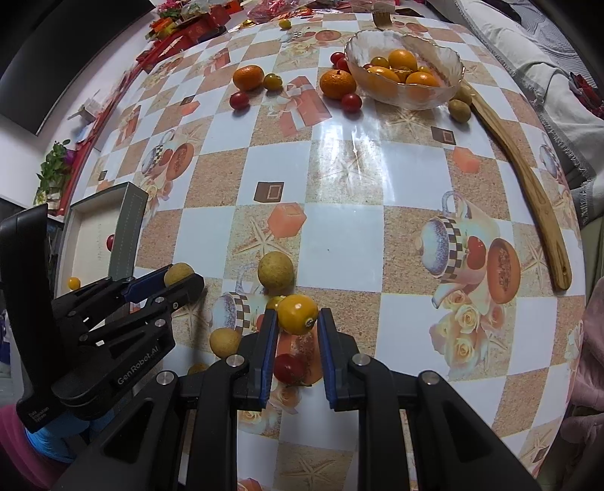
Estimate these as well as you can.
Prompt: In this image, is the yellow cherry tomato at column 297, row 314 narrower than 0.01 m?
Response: No.

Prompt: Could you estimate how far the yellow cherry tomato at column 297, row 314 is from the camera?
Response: It's roughly 11.2 cm from the lens.

